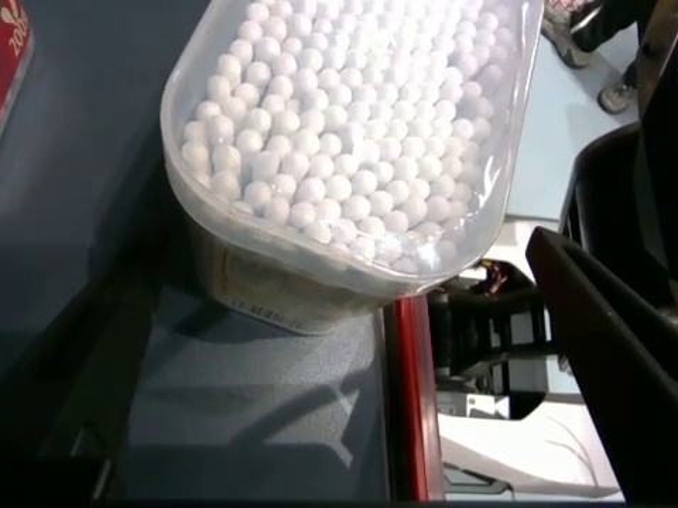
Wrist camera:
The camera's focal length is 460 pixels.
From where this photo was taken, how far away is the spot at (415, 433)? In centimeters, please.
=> 15.7
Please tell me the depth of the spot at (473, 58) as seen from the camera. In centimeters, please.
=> 11.2
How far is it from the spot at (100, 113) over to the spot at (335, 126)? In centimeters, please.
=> 10.5
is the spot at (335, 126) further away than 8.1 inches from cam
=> no
